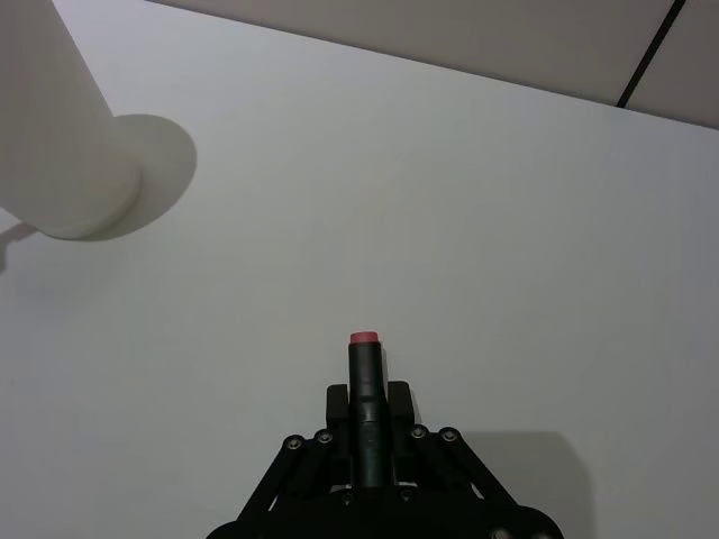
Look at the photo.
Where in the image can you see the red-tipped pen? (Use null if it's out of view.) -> (364, 361)
